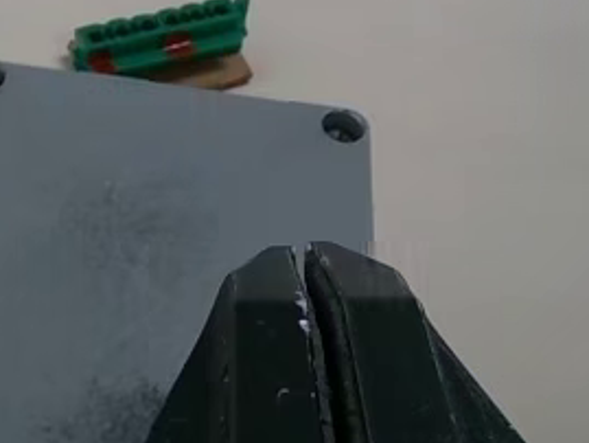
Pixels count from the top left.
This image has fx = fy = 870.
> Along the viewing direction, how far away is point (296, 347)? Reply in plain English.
Point (296, 347) appears at a camera distance of 8 cm.
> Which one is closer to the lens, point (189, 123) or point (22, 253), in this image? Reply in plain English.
Of point (189, 123) and point (22, 253), the shallower in depth is point (22, 253).
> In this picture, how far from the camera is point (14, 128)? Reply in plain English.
From where the picture was taken, point (14, 128) is about 13 cm away.
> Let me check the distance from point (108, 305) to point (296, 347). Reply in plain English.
Measured point to point, point (108, 305) and point (296, 347) are 5 cm apart.
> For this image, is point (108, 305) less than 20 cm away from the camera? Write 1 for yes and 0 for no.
1
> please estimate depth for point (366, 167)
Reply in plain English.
From where the picture was taken, point (366, 167) is about 14 cm away.
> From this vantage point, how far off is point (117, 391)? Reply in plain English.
From the viewpoint of this photo, point (117, 391) is 11 cm away.
